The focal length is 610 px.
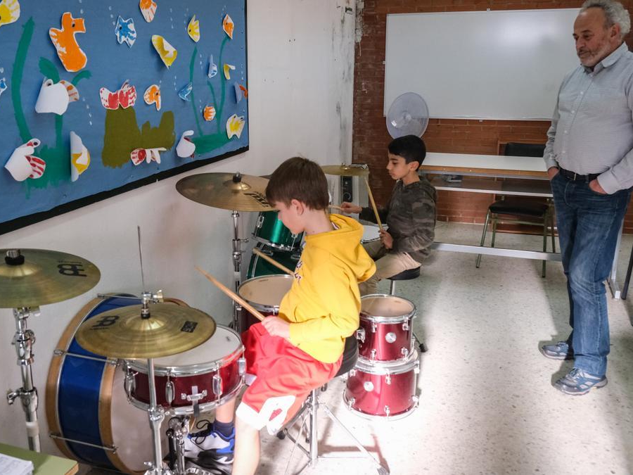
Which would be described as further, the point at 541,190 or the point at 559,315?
the point at 541,190

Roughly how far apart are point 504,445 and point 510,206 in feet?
8.33

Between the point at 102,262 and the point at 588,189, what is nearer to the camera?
the point at 102,262

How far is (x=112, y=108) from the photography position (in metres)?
2.12

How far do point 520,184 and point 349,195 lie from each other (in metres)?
1.41

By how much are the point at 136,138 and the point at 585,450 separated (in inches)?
84.0

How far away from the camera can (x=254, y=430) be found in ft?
6.13

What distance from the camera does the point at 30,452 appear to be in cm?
132

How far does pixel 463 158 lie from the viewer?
5.02m

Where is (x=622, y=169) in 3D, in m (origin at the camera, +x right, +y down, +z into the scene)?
(1.28, -0.28, 2.61)

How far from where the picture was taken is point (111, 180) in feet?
7.14

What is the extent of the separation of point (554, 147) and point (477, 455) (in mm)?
1505

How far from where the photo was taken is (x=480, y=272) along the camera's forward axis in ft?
15.2

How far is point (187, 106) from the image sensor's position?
2.63m

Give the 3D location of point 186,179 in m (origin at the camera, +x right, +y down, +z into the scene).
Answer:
(-0.53, -0.23, 2.43)

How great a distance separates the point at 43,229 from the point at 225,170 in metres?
1.32

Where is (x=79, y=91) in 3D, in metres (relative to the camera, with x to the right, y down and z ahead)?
(-0.77, -0.48, 1.95)

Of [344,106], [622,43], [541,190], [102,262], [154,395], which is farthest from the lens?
[344,106]

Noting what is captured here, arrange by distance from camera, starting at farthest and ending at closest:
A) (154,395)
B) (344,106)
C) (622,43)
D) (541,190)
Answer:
(344,106) > (541,190) > (622,43) > (154,395)

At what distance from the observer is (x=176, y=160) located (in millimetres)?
2595

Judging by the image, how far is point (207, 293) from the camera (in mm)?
3049

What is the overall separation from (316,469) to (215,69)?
1820mm

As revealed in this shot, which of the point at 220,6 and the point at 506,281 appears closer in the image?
the point at 220,6
